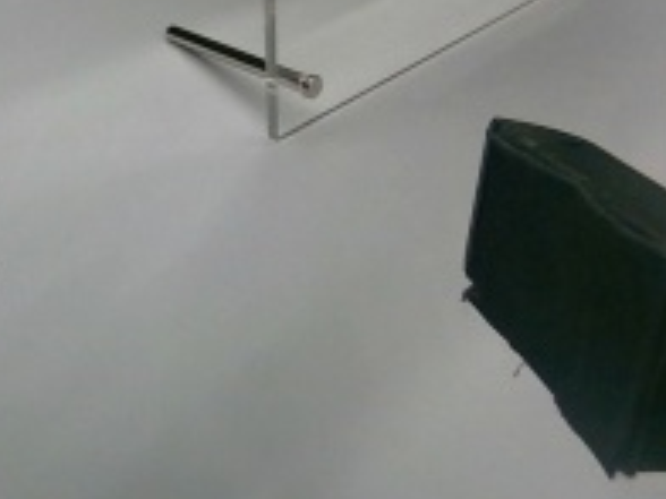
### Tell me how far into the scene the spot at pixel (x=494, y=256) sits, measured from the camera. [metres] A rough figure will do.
0.11 metres.

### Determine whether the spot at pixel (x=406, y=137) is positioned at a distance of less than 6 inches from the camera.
No.

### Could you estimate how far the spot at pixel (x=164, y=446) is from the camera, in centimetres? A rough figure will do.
16 centimetres.

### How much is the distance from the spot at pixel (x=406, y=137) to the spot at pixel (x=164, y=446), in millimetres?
136 millimetres.

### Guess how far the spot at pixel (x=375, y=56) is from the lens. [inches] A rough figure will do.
11 inches.

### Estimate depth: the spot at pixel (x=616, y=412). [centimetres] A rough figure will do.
9 centimetres.

